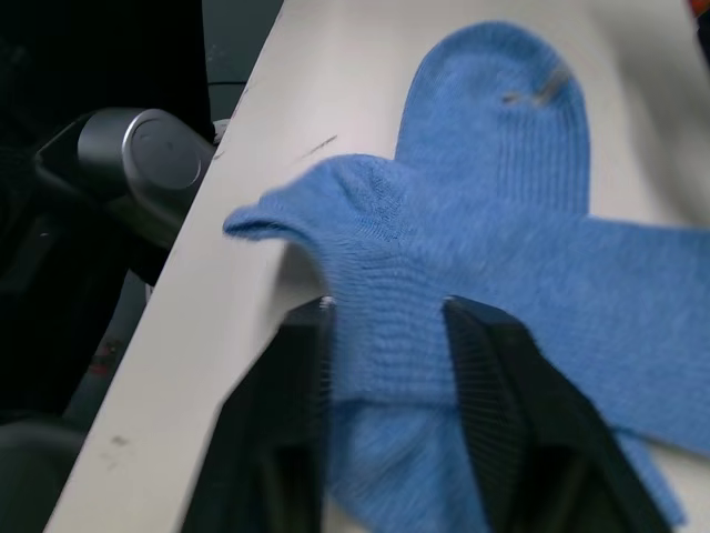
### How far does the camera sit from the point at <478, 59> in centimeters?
19.5 cm

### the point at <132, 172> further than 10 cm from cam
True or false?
true

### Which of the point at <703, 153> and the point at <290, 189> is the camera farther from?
the point at <703, 153>

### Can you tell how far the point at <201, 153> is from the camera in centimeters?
35.5 cm

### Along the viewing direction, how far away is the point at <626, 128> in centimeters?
18.6 cm

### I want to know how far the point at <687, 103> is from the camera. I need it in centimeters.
19.4 cm

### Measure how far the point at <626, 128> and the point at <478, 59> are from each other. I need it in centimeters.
7.1 cm

